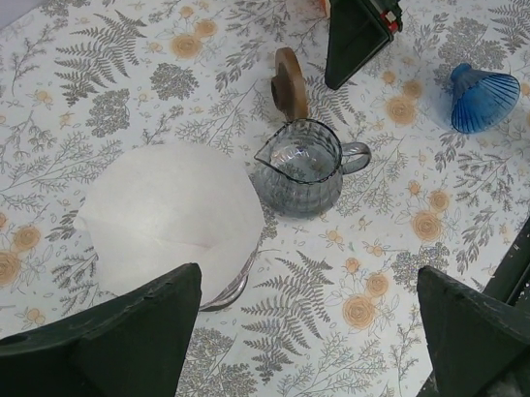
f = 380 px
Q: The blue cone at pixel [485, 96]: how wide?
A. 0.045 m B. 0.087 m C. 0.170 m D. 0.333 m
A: B. 0.087 m
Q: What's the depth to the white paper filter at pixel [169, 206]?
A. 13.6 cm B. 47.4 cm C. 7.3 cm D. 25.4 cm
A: D. 25.4 cm
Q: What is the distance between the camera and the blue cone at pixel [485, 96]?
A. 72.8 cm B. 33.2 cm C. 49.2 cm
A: C. 49.2 cm
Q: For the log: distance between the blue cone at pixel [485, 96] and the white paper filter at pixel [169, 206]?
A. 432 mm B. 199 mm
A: A. 432 mm
